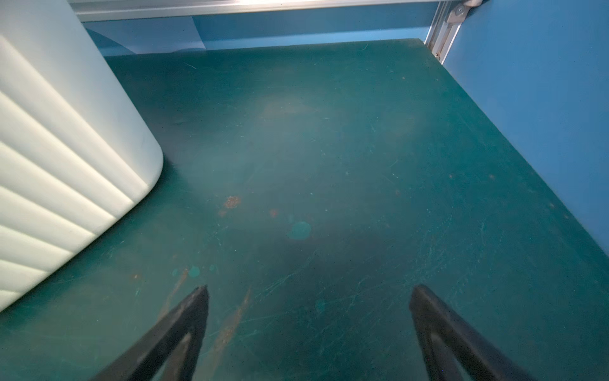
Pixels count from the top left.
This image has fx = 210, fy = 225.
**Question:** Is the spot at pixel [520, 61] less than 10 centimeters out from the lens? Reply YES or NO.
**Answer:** NO

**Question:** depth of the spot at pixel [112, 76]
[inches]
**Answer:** About 5.6 inches from the camera.

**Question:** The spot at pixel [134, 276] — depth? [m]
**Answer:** It's 0.165 meters away.

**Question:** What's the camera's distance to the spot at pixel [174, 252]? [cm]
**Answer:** It's roughly 17.6 centimeters from the lens.

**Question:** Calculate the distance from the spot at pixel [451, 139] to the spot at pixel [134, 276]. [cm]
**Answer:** approx 33.7 centimeters

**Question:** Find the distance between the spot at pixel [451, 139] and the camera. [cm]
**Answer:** Estimated at 25.2 centimeters.

